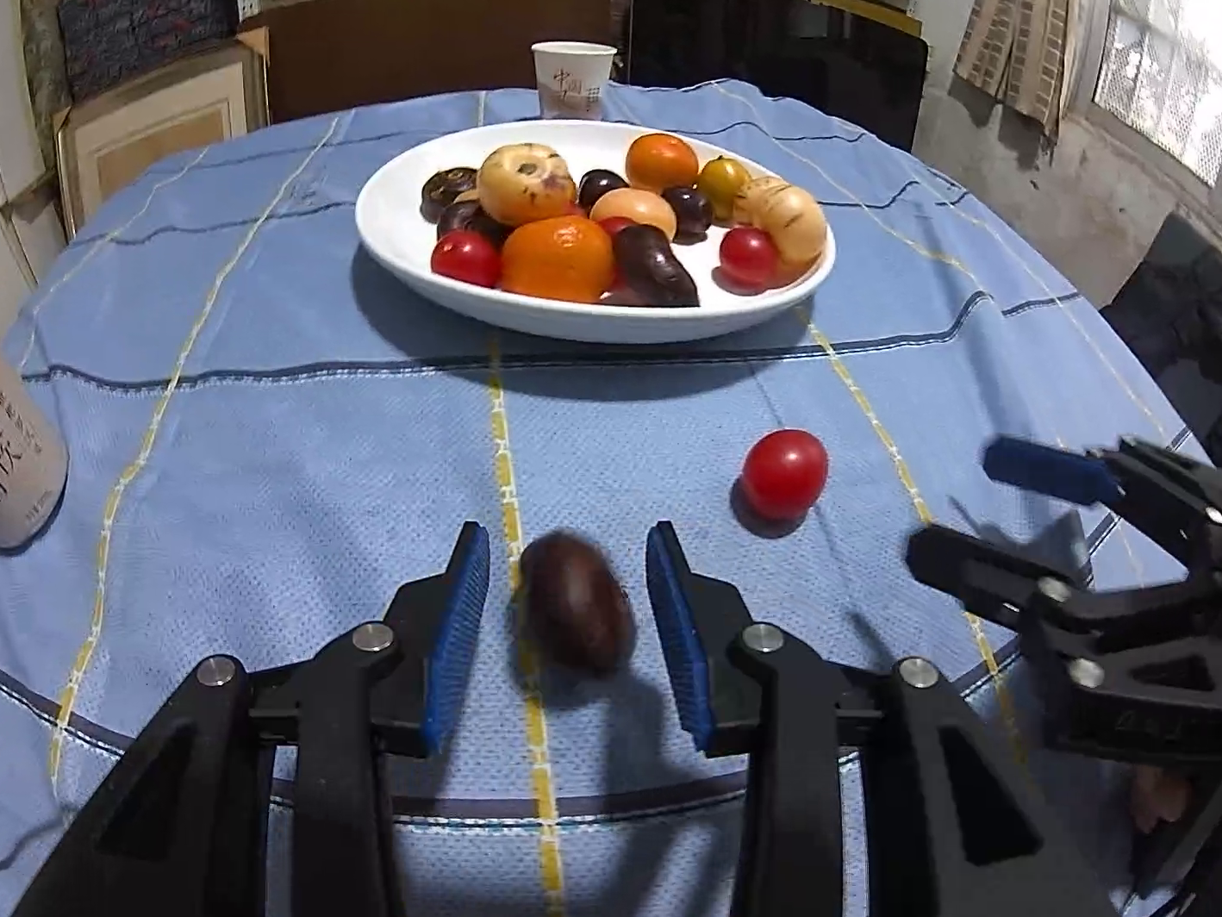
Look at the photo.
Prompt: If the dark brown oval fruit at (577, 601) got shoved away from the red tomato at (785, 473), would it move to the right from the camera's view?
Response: no

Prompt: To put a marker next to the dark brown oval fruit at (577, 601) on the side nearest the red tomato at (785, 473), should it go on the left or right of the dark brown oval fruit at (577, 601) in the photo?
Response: right

